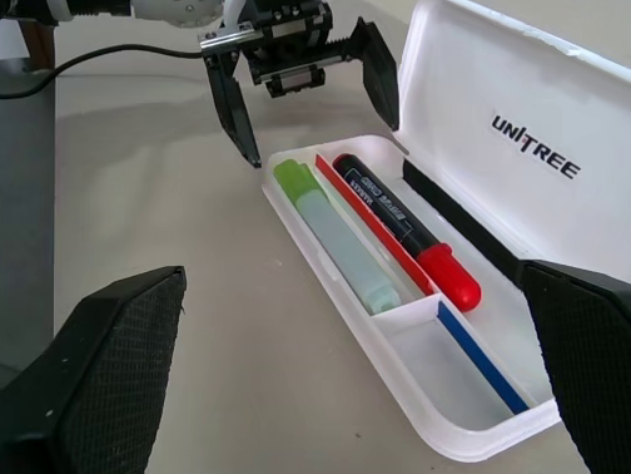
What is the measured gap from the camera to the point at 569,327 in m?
0.08

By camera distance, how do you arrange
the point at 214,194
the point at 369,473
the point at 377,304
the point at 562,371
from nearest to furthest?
the point at 562,371, the point at 369,473, the point at 377,304, the point at 214,194

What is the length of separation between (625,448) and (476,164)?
0.21m

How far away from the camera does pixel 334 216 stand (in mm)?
262

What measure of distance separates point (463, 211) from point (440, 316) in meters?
0.07

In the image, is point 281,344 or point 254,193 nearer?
point 281,344

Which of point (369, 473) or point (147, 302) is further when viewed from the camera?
point (369, 473)

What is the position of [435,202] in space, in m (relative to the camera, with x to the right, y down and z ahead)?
(0.067, -0.019, 0.279)

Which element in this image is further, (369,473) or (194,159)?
(194,159)

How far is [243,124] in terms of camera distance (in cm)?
27.2

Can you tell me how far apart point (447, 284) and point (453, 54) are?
123 mm

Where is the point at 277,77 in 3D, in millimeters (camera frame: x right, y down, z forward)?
(-24, -99, 306)

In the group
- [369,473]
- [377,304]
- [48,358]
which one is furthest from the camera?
[377,304]

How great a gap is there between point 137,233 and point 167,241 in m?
0.02

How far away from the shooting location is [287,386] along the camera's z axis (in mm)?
200

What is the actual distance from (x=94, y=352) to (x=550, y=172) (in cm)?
20.9

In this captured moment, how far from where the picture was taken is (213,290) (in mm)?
246

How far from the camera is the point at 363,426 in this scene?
185mm

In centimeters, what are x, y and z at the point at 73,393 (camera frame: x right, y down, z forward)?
(-2.9, 1.8, 5.7)

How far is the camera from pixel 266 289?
245 millimetres

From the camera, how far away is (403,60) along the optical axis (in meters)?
0.29

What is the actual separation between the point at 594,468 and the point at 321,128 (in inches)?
12.53

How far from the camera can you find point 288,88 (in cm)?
31.7
